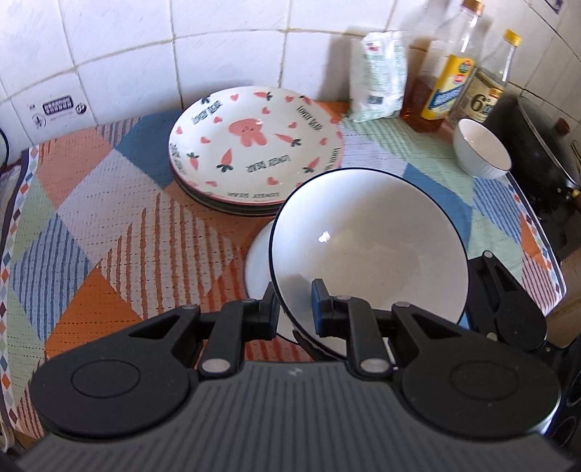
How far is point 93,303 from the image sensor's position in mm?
216

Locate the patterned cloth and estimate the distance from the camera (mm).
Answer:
(90,218), 262 mm

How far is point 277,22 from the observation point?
11.19 inches

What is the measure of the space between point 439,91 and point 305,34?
22.0 centimetres

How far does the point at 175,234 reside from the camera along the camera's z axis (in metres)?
0.269

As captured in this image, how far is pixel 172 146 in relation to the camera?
267 millimetres

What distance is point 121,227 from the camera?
26.3cm

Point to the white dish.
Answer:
(259, 261)

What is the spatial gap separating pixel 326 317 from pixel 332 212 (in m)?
0.088

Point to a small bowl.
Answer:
[481,149]

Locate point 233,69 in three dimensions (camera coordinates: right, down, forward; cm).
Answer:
(-8.4, -21.9, 33.4)

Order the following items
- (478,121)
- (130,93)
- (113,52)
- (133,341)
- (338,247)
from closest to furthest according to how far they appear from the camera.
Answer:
(133,341) < (338,247) < (113,52) < (130,93) < (478,121)

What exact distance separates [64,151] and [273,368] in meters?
0.450

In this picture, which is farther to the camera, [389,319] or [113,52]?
[113,52]

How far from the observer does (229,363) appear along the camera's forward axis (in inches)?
2.38

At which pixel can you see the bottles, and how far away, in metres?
[450, 80], 0.321 metres

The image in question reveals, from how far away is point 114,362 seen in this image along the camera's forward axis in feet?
0.173

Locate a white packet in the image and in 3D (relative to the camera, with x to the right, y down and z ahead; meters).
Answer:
[381, 76], at (0.127, -0.211, 0.333)

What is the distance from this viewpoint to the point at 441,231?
158 mm

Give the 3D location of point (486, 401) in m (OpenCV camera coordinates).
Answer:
(0.043, 0.040, 0.039)

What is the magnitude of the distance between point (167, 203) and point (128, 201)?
0.054 m

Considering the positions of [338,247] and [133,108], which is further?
[133,108]
